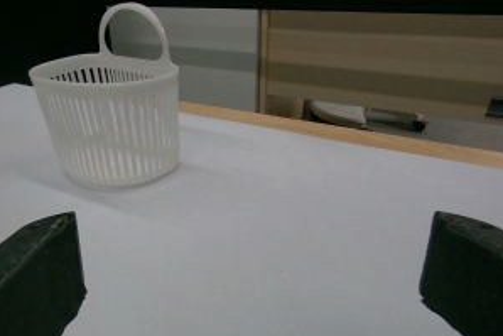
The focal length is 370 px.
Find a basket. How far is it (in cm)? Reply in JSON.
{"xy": [107, 93], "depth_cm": 28.2}
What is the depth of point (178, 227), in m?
0.282
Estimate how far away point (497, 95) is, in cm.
115.4
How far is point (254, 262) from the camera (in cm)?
24.6
